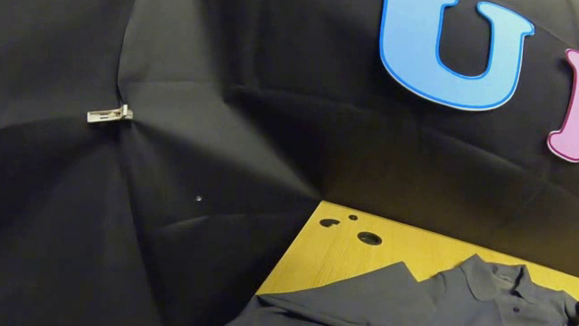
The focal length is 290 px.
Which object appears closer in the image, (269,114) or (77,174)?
(77,174)

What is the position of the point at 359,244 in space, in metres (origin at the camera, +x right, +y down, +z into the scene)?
(0.147, 0.184, 0.553)

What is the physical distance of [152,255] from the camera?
0.535 meters

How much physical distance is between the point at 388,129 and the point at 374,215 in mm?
269

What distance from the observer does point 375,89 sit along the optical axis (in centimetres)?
54.0

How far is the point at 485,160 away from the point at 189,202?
2.155ft

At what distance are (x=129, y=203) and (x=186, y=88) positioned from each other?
0.292 m

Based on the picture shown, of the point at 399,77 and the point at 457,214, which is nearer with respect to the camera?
the point at 399,77

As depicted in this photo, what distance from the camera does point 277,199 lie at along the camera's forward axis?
70.1cm

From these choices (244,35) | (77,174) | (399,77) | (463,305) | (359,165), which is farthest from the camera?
(359,165)

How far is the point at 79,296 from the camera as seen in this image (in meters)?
0.375

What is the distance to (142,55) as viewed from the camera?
19.26 inches

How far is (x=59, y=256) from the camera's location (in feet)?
1.176

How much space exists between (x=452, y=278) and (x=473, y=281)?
5.5 cm

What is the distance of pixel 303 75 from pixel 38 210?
57.0 cm

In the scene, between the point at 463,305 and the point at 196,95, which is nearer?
the point at 463,305

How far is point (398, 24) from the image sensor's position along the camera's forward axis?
46.7 centimetres

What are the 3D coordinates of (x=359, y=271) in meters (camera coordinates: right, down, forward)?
(0.125, 0.211, 0.456)

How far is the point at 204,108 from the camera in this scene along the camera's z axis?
1.955 feet

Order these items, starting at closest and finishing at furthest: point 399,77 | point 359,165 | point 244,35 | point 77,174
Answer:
1. point 77,174
2. point 399,77
3. point 244,35
4. point 359,165

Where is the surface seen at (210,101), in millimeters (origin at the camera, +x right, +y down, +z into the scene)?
(-169, -160, 602)

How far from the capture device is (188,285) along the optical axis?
597 millimetres

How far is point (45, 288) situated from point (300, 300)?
1.461 ft
